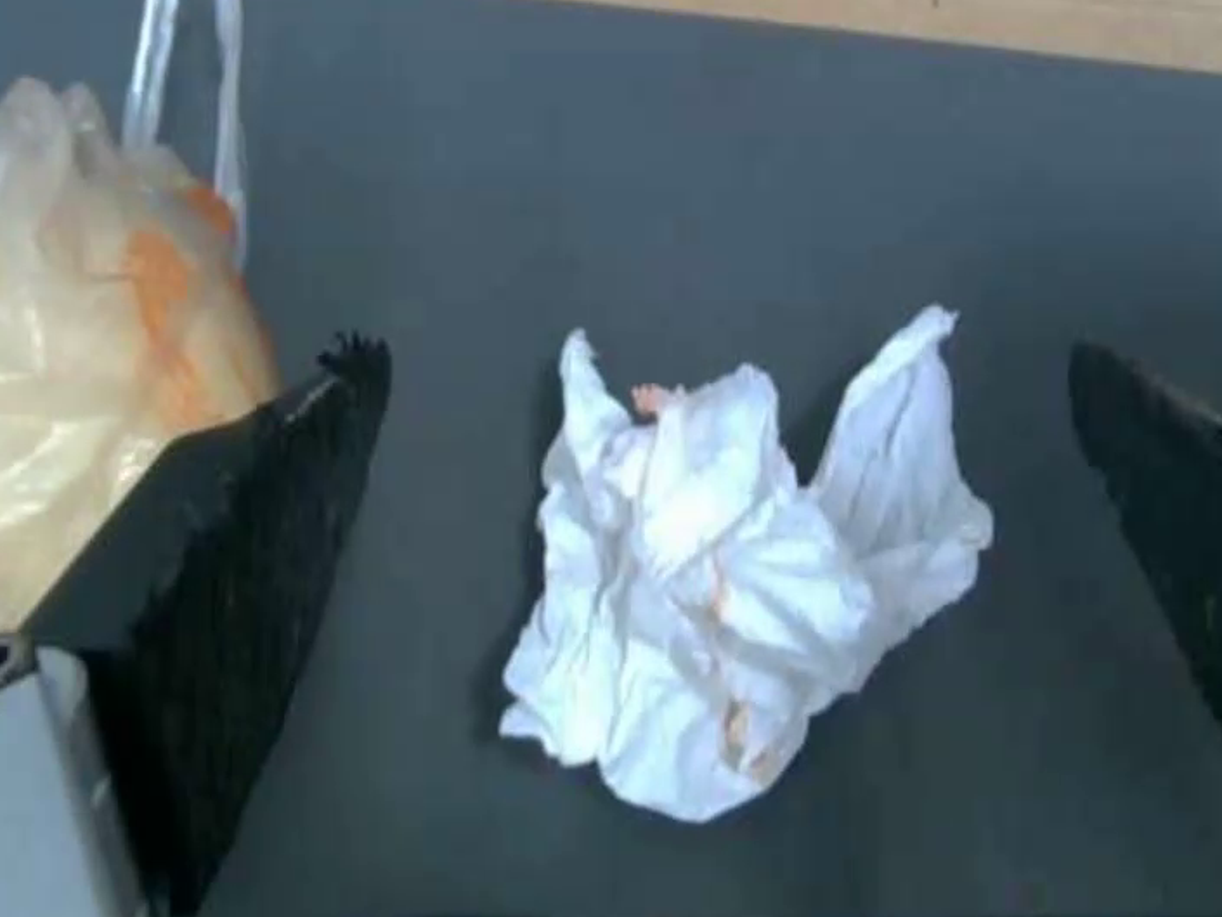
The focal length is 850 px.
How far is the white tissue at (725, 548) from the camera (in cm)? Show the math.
Real size: about 8.0 cm
Edges: (539, 516), (966, 591)
Apparent size = sqrt((966 - 539)^2 + (591 - 516)^2) = 434 px
Depth = focal length * real size / apparent size = 850 * 8.0 / 434 = 15.7 cm
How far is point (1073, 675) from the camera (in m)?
0.166
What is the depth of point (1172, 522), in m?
0.102
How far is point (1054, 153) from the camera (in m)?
0.235
